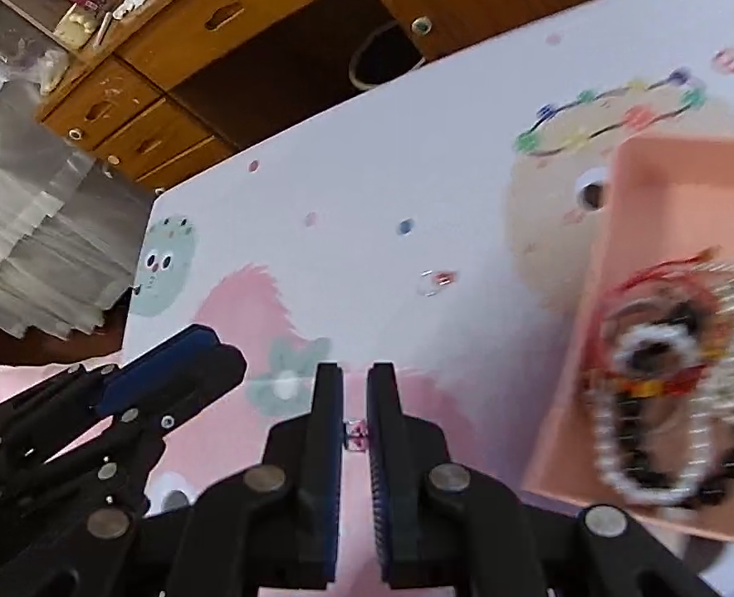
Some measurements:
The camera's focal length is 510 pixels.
Report the depth value at the point at (x=588, y=26). Use cm. Leave out the unit. 31.0
distance the point at (x=223, y=168) and the point at (x=166, y=530)
Use cm. Leave out the unit. 47.6
Would you say the point at (x=168, y=238) is behind the point at (x=166, y=530), depth-wise, from the camera's view? True or false? true
In three-dimensional space, how far apart are the point at (x=510, y=456) and the point at (x=440, y=207) (cm)? Leave out the unit. 16.7
Please tell me the depth of the point at (x=365, y=69) as seen from the camera. Use cm. Leave out the unit. 113.3
Depth reading at the point at (x=510, y=456) (cm)? Leave out the unit. 25.2
Quick one: depth of the point at (x=223, y=168) (cm)? Leave out the unit. 49.8
